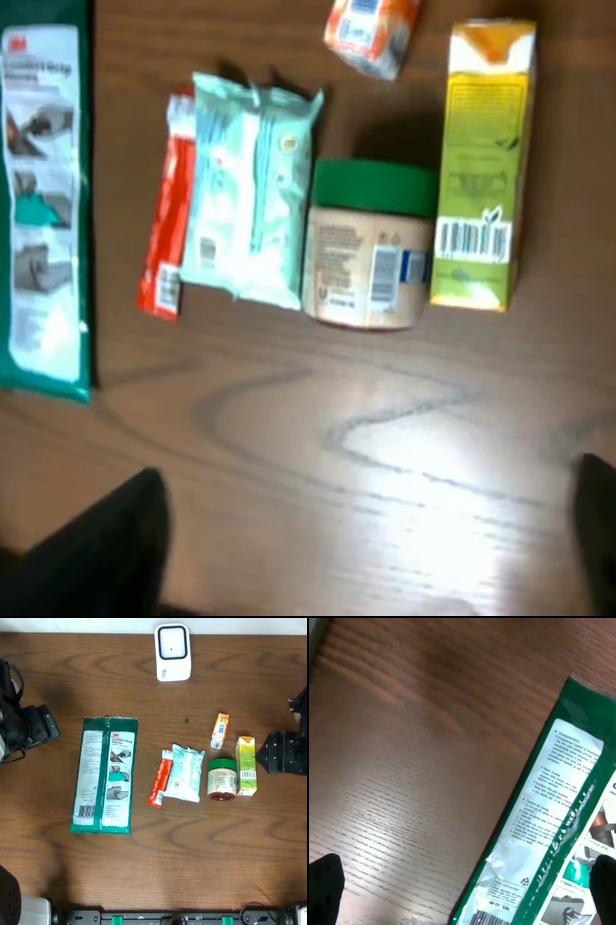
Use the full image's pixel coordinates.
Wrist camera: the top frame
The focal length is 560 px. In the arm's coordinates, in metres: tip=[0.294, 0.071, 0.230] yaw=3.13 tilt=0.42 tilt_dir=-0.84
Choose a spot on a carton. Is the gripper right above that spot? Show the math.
Carton: at (481, 163)
Where the gripper would land: (479, 317)
Gap right in the picture ≈ 0.003 m
Gap up in the picture ≈ 0.080 m
Picture right, in the arm's axes = (cos(yaw), sin(yaw)) = (cos(3.13), sin(3.13)) = (-1.000, 0.012)
Picture up, in the arm's axes = (-sin(yaw), cos(yaw)) = (-0.012, -1.000)
Move = gap right × picture right + gap up × picture up = 0.003 × (-1.000, 0.012) + 0.080 × (-0.012, -1.000) = (-0.004, -0.080) m
New position = tip + move = (0.294, 0.071) + (-0.004, -0.080) = (0.290, -0.009) m
Distance to move = √((-0.004)² + (-0.080)²) = 0.080 m
Lined up (within 0.02 m)? 0.080 ≥ 0.02, so no
